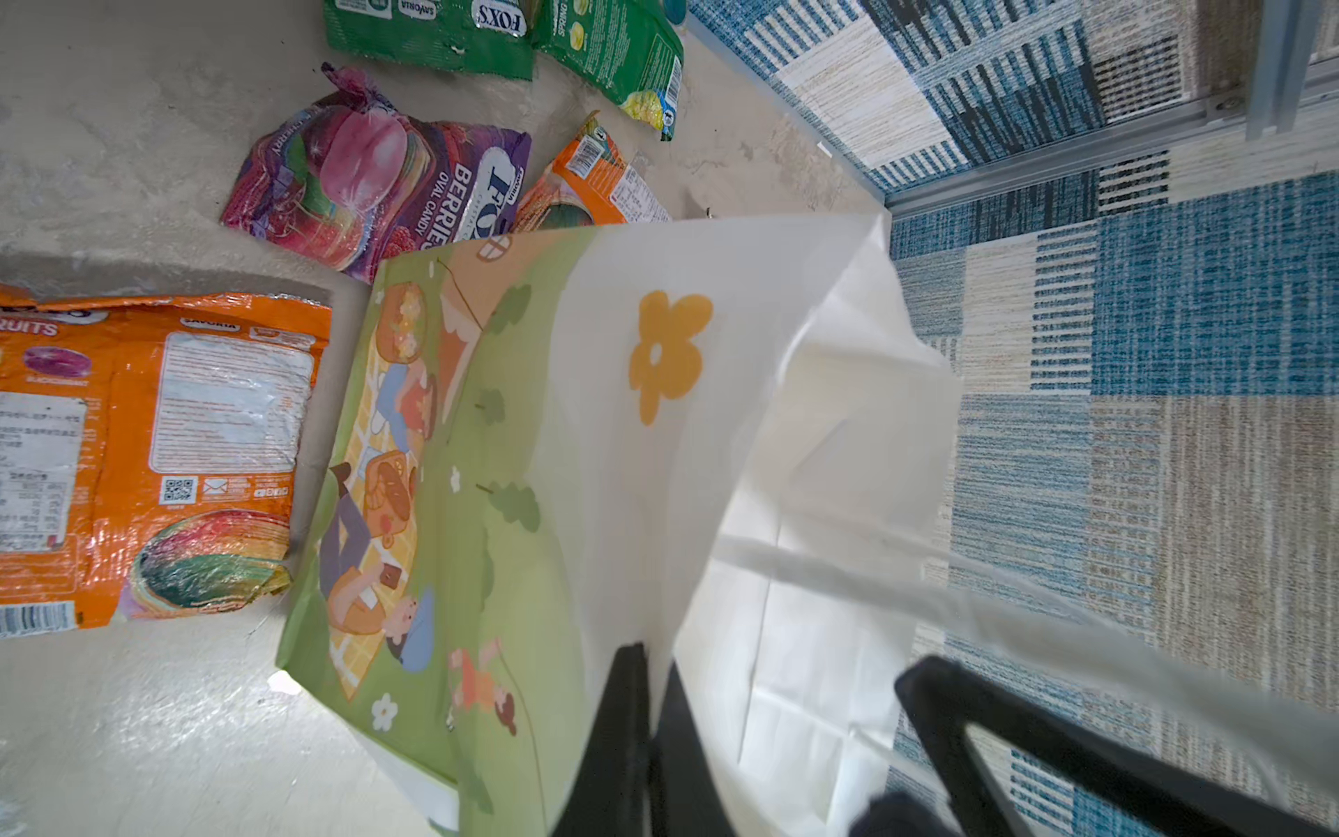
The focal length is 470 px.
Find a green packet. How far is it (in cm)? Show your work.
Pixel: (457, 36)
Edges: (327, 39), (526, 39)
Span in the image = 526 - 327 = 199 px
Physical span ≈ 12.9 cm
Depth = focal length * physical span / span in the image = 470 * 12.9 / 199 = 30.5 cm
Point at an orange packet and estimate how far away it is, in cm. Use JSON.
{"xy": [155, 393], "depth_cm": 20.9}
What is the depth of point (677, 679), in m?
0.081
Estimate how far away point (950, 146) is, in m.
0.656
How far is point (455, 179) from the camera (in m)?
0.269
